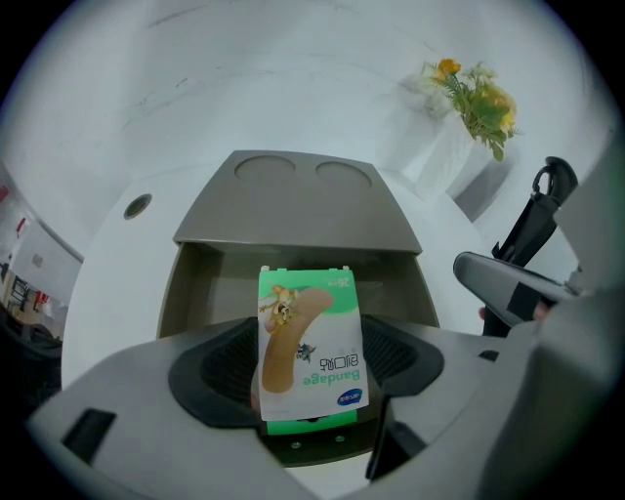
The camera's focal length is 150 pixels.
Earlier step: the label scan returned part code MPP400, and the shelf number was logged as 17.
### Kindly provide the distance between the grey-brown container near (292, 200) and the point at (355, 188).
Approximately 8.1 cm

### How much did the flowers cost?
Can't tell from the photo

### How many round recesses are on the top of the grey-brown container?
Two recesses

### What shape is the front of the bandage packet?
The front of the bandage packet is rectangular.

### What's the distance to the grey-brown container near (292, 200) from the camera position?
Approximately 14.0 cm

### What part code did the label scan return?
The label scan returned part code MPP400.

